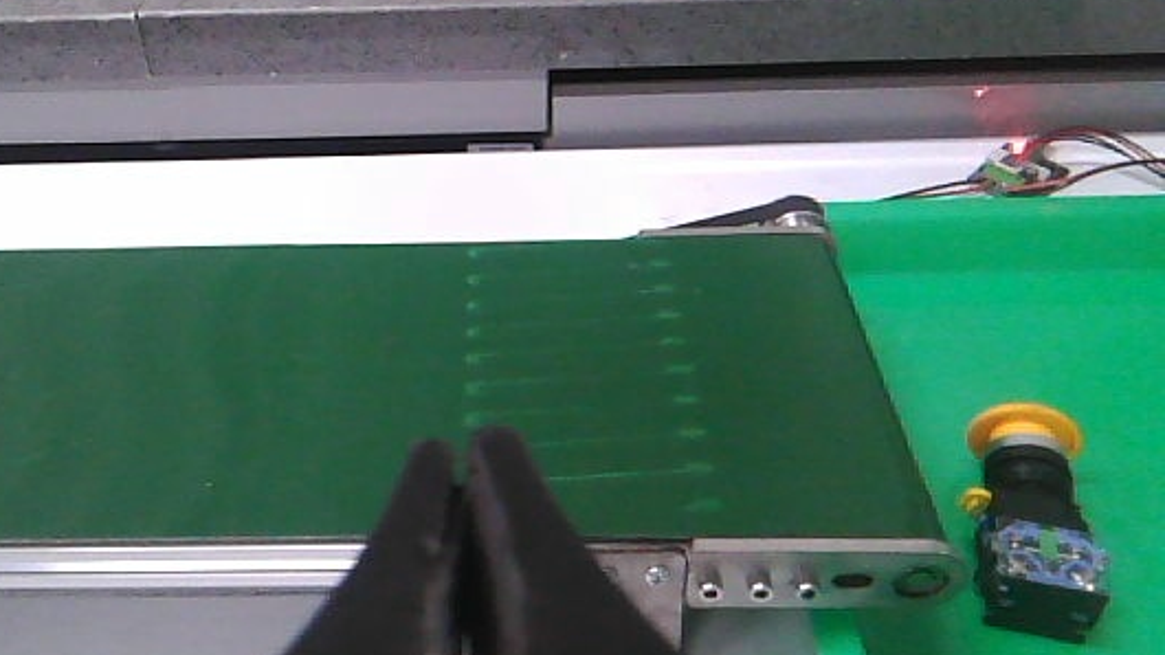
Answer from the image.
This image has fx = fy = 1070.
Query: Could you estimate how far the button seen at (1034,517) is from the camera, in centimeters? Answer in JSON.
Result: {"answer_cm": 37}
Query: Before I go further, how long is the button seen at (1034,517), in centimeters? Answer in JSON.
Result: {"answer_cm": 8}
